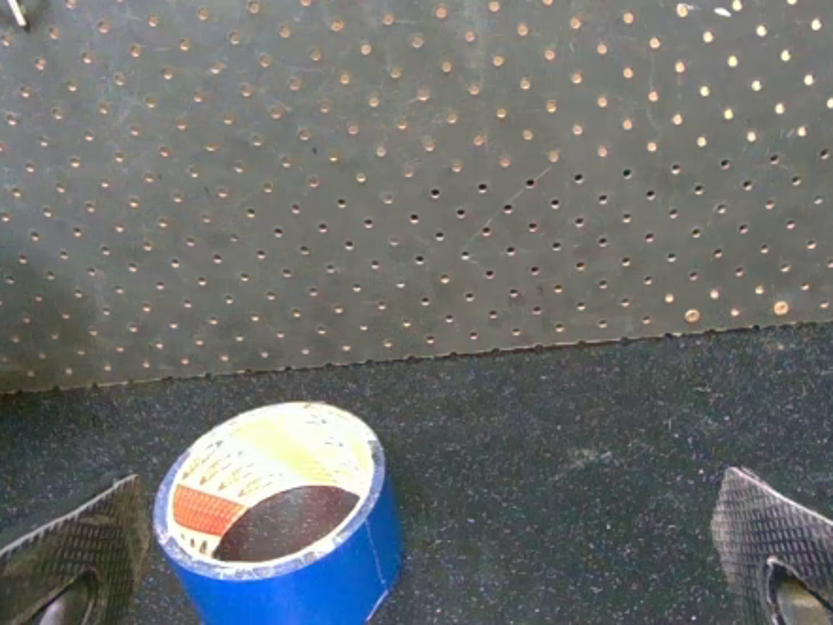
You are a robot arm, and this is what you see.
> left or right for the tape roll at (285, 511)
left
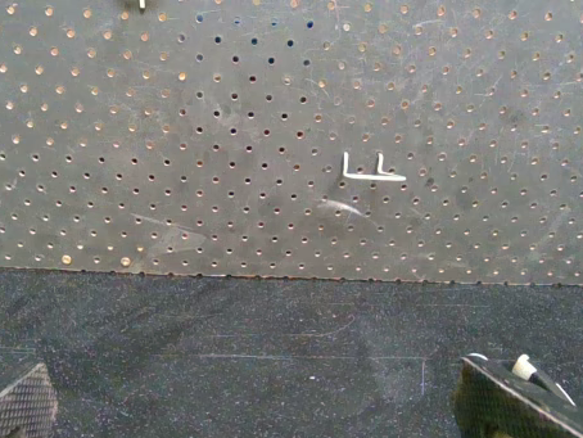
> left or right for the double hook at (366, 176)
right
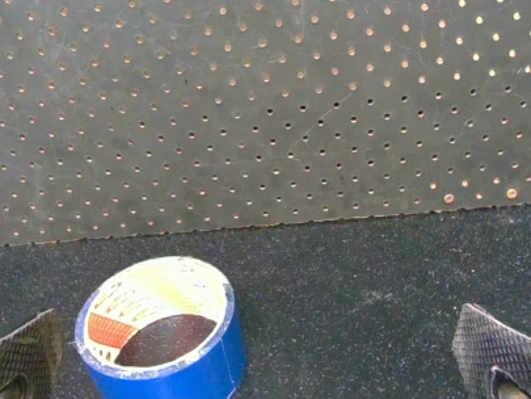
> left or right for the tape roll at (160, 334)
left
